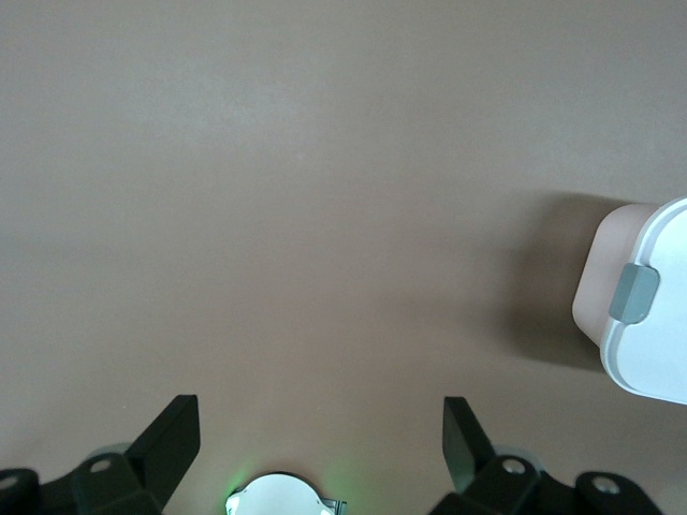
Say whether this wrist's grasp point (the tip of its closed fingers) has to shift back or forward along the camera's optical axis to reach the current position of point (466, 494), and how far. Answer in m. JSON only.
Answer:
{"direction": "back", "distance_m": 0.070}

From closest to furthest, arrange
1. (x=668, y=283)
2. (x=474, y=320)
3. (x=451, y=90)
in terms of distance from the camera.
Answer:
1. (x=668, y=283)
2. (x=451, y=90)
3. (x=474, y=320)

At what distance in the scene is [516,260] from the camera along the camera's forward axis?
567 millimetres

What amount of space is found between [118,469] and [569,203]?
58.4 centimetres

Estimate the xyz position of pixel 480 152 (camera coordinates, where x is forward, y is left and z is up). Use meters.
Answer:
(0.542, -0.174, 0.143)

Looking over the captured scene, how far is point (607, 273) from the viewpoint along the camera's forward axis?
48.1 centimetres

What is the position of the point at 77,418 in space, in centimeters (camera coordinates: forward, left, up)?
(64.1, 41.9, -24.4)

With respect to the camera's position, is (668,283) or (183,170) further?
(183,170)

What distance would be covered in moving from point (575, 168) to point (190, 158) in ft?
1.676

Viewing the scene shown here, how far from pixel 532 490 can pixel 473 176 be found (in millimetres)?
496

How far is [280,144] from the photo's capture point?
1.803 feet

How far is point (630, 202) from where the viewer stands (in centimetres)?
54.7

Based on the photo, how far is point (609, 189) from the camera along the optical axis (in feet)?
1.786

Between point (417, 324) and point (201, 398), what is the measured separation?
0.343m

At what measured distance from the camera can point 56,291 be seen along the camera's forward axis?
602mm

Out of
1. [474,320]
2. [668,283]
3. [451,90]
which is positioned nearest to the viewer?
[668,283]

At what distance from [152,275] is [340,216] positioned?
11.10 inches

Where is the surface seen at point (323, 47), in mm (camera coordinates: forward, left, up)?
(524, 29, 272)

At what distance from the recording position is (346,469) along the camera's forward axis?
0.642 m

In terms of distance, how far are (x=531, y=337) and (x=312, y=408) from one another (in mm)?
335

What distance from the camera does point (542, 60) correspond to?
1.697 feet

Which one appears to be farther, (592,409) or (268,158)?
(592,409)

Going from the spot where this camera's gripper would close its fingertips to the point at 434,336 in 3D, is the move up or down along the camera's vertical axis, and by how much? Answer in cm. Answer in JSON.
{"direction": "down", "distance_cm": 4.4}

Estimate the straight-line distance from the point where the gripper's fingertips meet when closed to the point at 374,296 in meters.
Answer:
0.424

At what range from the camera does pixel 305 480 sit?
64.9 centimetres

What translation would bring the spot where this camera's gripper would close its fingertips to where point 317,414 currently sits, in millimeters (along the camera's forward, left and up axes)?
(461, 34, -167)

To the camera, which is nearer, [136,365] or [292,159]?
[292,159]
